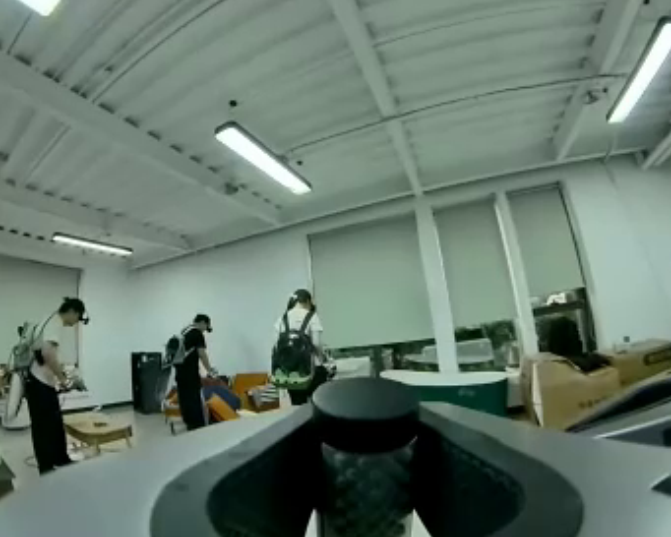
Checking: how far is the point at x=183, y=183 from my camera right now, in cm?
304.9

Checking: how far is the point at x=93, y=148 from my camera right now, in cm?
217.9

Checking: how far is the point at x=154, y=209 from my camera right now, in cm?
356.7

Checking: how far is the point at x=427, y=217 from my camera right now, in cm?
348.2

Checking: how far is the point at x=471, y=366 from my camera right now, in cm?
318.2

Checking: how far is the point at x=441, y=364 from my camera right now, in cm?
316.2

